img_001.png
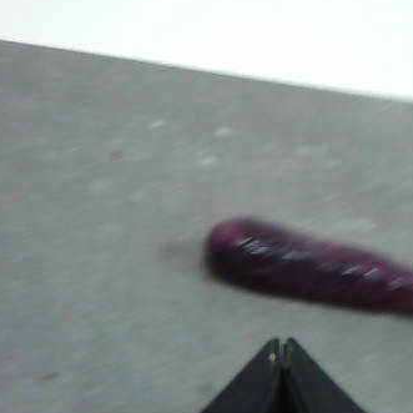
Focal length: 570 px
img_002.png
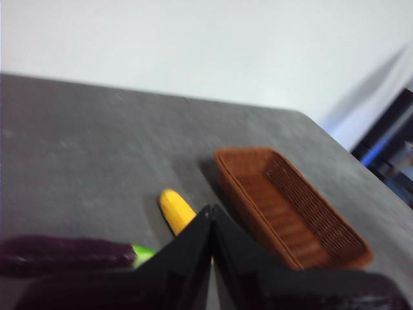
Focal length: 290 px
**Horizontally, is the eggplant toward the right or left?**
left

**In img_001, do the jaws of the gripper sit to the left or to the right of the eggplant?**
left

